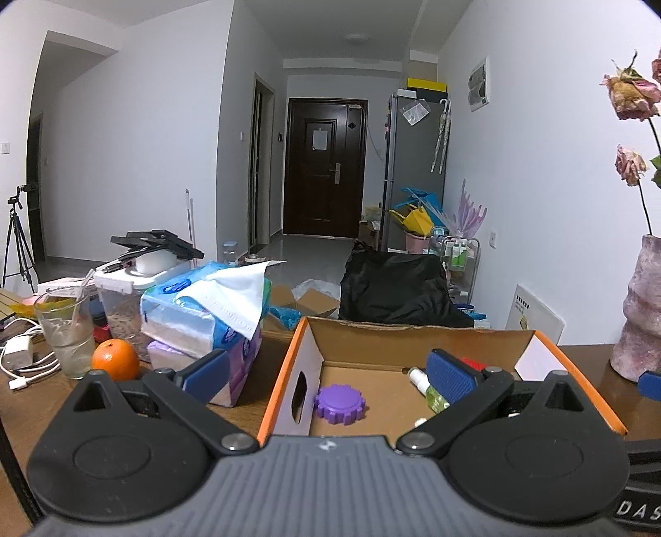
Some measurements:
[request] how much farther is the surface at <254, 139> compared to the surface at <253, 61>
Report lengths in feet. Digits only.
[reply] 2.0
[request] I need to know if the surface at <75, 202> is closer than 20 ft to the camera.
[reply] yes
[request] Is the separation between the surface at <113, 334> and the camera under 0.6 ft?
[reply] no
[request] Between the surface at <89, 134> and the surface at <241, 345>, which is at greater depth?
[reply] surface at <89, 134>
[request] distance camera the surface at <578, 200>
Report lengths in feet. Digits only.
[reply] 2.7
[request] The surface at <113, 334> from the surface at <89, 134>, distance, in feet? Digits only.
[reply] 11.0
